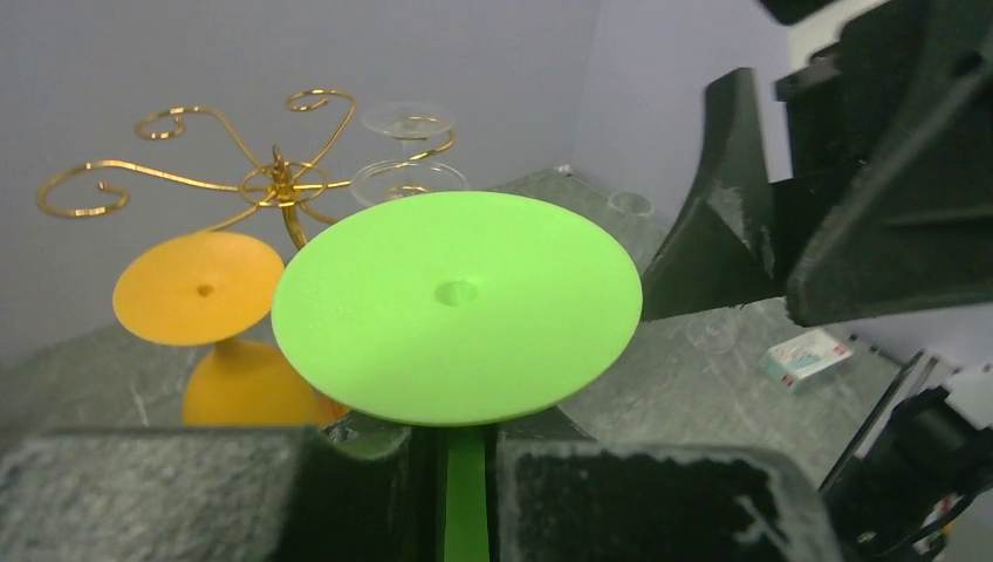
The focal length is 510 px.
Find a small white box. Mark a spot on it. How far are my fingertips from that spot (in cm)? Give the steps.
Where the fingertips would meet: at (474, 343), depth ≈ 14.9 cm
Small white box: at (807, 356), depth ≈ 66.2 cm
Forward = object depth - fingertip depth = 66.2 - 14.9 = 51.3 cm
Right of the fingertips ≈ 41.9 cm
Down from the fingertips ≈ 7.8 cm
Distance = √(forward² + right² + down²) = √(51.3² + 41.9² + 7.8²) = 66.7 cm
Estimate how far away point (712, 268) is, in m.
0.198
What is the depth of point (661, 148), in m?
0.930
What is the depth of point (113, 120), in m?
0.543
